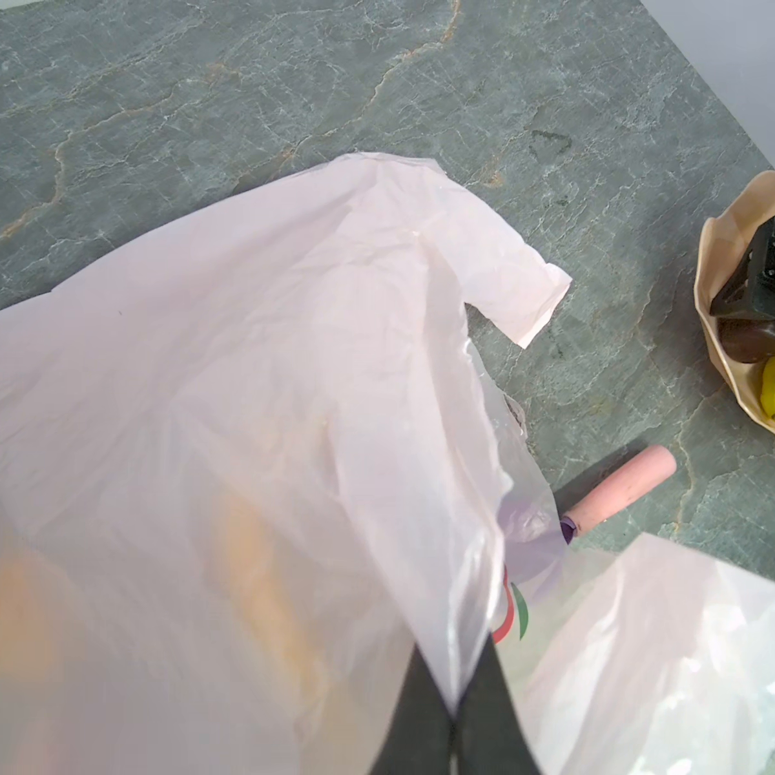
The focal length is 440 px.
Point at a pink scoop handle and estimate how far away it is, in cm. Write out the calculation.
Location: (653, 464)
Edges: (573, 523), (670, 453)
Span in the image = √((670 − 573)² + (523 − 453)²) = 120 px
Real span ≈ 9.2 cm
Depth = focal length × real span / span in the image = 440 × 9.2 / 120 = 33.7 cm
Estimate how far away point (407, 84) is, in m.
0.404
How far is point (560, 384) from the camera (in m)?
0.354
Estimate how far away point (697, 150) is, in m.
0.466
